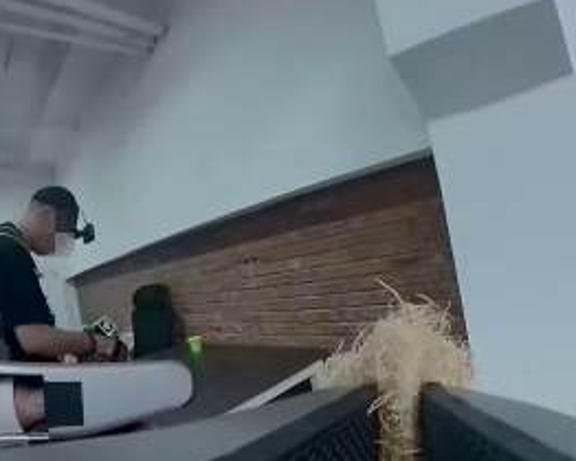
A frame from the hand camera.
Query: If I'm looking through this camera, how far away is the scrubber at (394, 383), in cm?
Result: 9.8
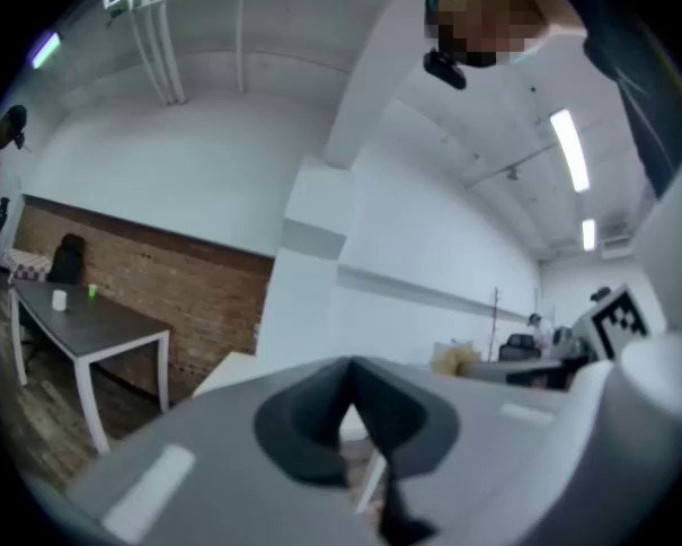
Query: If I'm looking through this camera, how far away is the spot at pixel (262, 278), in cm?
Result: 120.3
